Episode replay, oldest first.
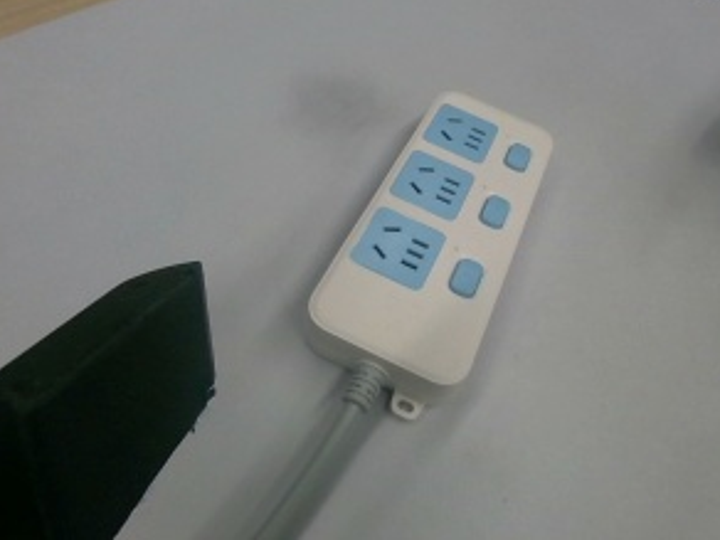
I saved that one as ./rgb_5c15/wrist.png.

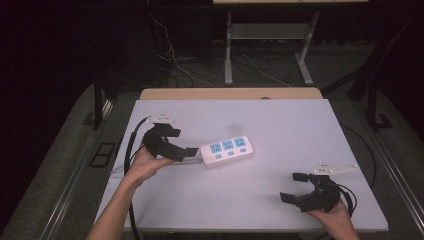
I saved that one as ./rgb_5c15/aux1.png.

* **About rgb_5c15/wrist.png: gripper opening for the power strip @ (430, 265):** 7 centimetres
